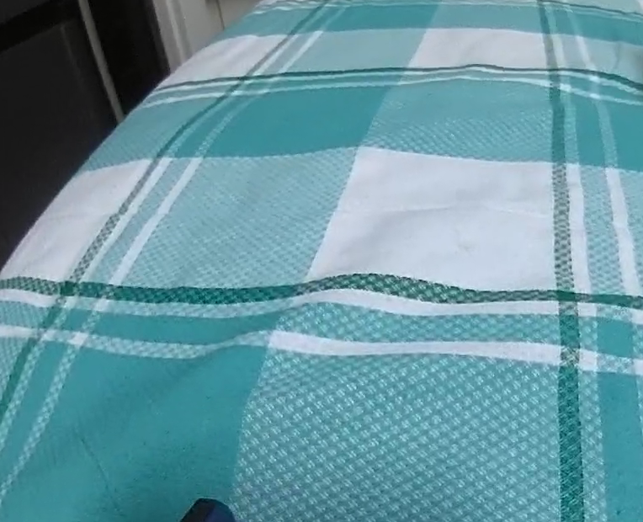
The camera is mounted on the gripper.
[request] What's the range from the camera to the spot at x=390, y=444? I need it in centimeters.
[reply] 11.5 cm or so.
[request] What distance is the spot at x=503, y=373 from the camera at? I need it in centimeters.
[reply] The depth is 12.2 cm.
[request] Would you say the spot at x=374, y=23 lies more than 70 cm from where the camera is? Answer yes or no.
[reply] no
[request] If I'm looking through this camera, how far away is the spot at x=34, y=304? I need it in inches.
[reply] 7.3 in.
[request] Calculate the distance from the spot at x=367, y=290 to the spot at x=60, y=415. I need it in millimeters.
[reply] It's about 103 mm.
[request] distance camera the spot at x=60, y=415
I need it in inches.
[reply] It's about 5.6 in away.
